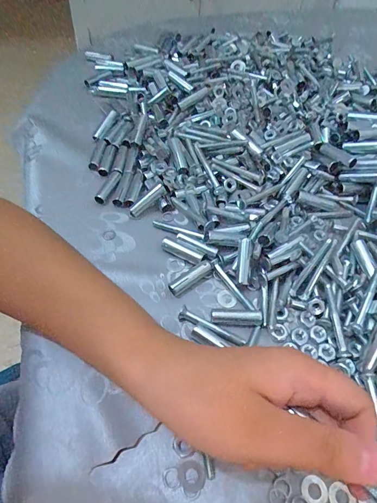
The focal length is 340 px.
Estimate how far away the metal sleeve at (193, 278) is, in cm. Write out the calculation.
Edges: (171, 292), (211, 263)
Actual size ≈ 4.2 cm
Apparent size = √((211 - 171)² + (292 - 263)²) = 49 px
Depth = focal length · actual size / apparent size = 340 · 4.2 / 49 = 29.1 cm
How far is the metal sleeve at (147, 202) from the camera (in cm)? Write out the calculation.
Edges: (131, 216), (164, 186)
Actual size ≈ 4.2 cm
Apparent size = √((164 - 131)² + (216 - 186)²) = 45 px
Depth = focal length · actual size / apparent size = 340 · 4.2 / 45 = 31.7 cm
